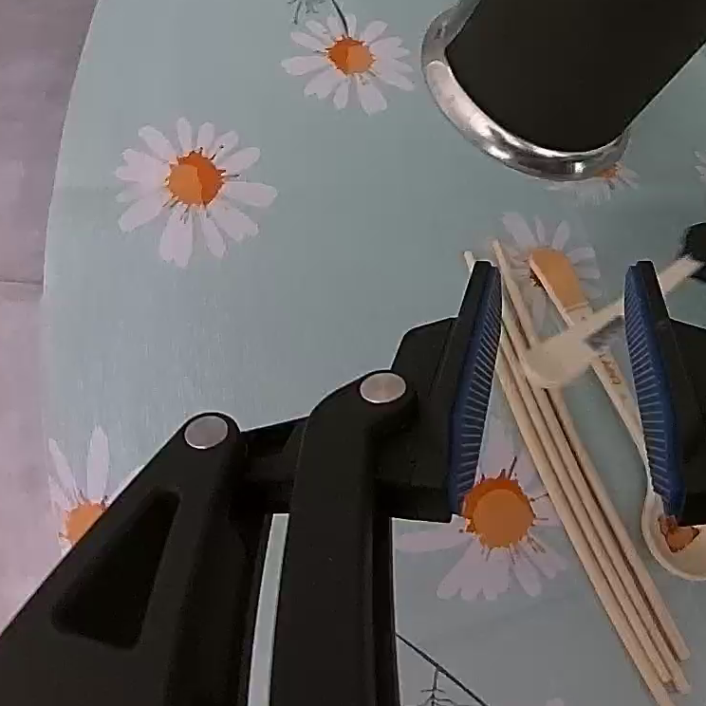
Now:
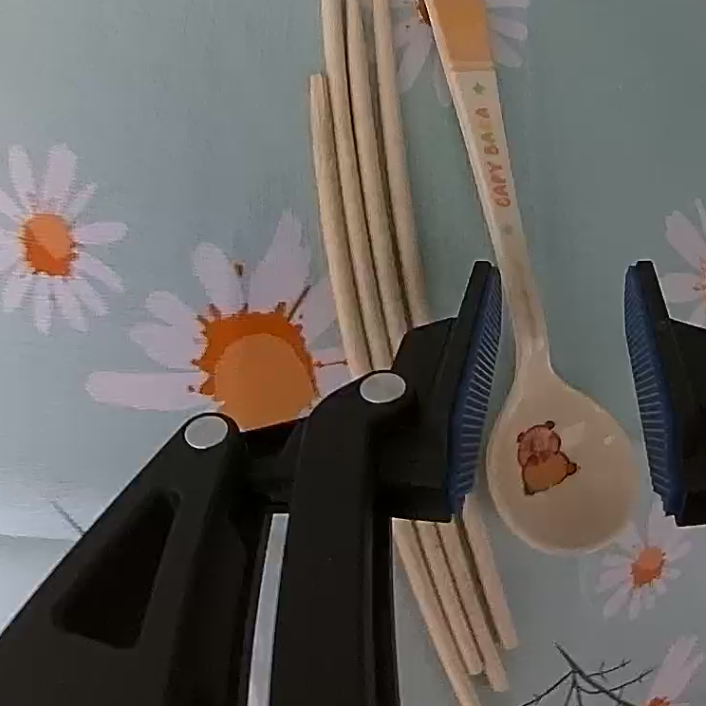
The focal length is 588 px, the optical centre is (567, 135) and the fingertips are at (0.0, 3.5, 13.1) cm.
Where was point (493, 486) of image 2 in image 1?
[650, 544]
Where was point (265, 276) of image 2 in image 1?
[487, 455]
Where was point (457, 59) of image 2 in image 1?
[565, 304]
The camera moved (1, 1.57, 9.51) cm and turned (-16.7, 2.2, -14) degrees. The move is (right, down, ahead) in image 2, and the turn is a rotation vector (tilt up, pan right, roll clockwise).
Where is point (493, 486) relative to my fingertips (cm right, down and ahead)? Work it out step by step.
In image 1: (650, 544)
Lens distortion: too large to triangulate
Estimated depth: about 12.2 cm
Right of the camera: about -1.8 cm
Down from the camera: about 8.4 cm
Offset = (right, down, depth) - fingertips = (-1.8, 8.4, 12.2) - (0.0, 3.5, 13.1) = (-1.8, 4.9, -0.9) cm
Between the fingers? no
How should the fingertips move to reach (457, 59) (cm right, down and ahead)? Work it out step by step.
In image 1: (565, 304)
Lens distortion: small
Corrected for the turn = (565, 304) rotated by (16.7, -2.2, 14) degrees = (524, 122)
Disparity in x = 524 - 457 = 67 px
Pixels from centre = 524 - 567 = -43 px
Depth = (focal length * move right - pixels from centre * move ahead) / disparity = (588 * 1 - (-43) * 9.51) / 67 = (588 - (-408.93)) / 67 = 996.93 / 67 = 14.9 cm
Right of the camera = (x - centre x) * depth / focal length = (457 - 567) * 14.9 / 588 = -2.8 cm
Down from the camera = (y - centre y) * depth / focal length = (59 - 135) * 14.9 / 588 = -1.9 cm
Offset = (right, down, depth) - fingertips = (-2.8, -1.9, 14.9) - (0.0, 3.5, 13.1) = (-2.8, -5.4, 1.8) cm
Between the fingers? no
